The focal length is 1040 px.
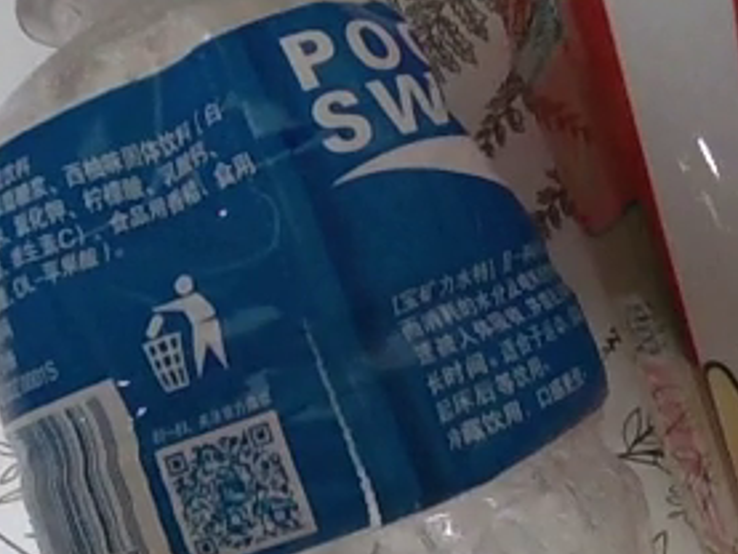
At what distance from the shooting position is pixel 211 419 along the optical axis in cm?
9.0

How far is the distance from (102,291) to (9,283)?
0.01 meters

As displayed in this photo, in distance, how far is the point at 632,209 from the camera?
10.5 cm

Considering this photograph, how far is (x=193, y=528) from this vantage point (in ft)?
0.30

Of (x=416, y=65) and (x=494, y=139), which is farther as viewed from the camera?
(x=494, y=139)

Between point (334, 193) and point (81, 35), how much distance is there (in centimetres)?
3.5

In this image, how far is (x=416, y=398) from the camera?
0.09 meters

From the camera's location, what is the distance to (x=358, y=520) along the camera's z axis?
0.297 feet

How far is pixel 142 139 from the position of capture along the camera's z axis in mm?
95

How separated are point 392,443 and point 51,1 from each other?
62 millimetres

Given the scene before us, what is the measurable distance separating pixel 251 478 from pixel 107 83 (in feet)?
0.13

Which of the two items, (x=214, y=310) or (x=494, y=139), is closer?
(x=214, y=310)

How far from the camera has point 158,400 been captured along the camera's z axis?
91 millimetres

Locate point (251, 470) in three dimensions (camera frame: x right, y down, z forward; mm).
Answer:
(-10, 17, 89)

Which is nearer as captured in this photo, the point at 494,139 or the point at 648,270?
the point at 648,270

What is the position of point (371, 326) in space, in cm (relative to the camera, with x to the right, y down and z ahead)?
(0.0, 0.4, 9.2)

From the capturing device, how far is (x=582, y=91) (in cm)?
10.8
